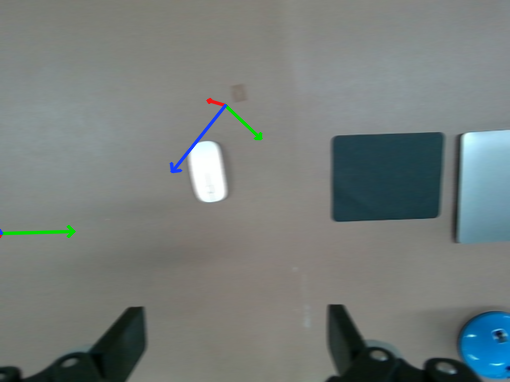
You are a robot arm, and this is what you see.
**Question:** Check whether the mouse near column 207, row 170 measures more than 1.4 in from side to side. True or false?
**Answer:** True.

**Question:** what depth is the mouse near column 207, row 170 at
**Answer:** It's about 22.4 in away.

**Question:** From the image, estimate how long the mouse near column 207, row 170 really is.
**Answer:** My estimate is 4.5 in.

